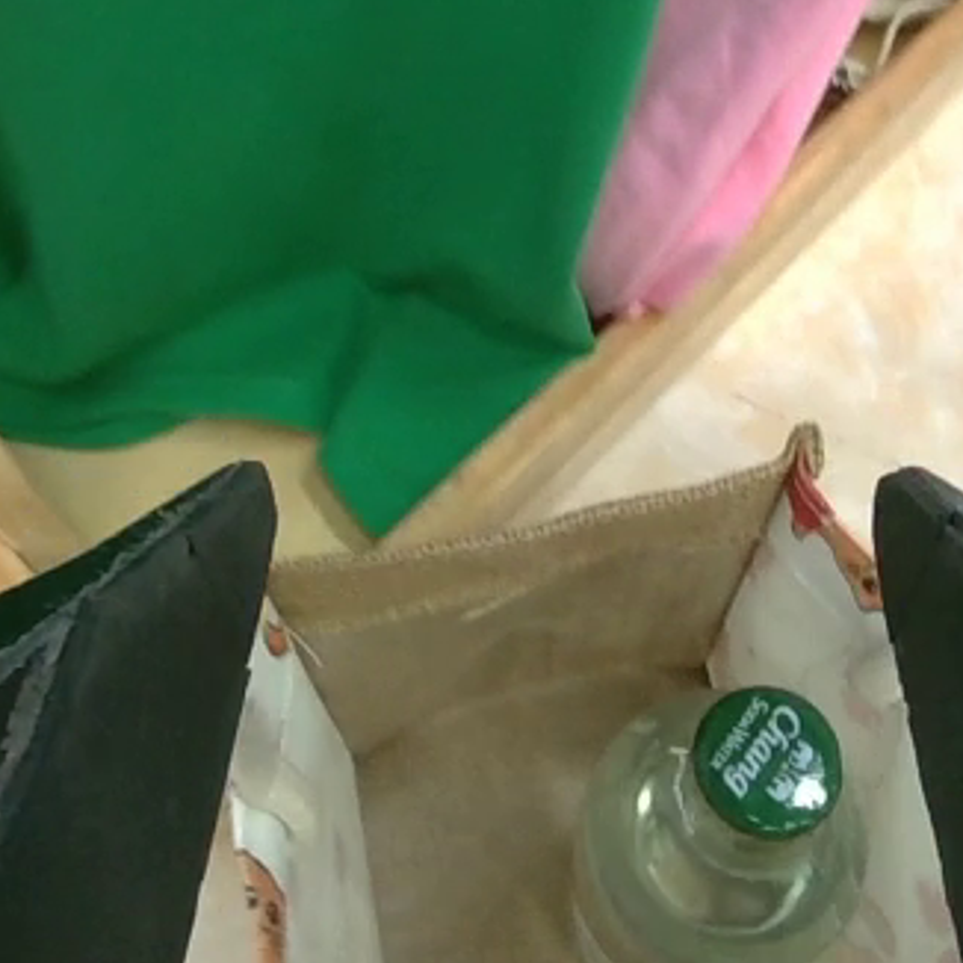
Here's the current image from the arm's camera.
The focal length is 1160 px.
What's the range from the camera to the green cap? Give it in centimetres. Round it. About 20cm.
Must the end effector translate rightward to align with the green cap? Write 1 for yes and 0 for no. 1
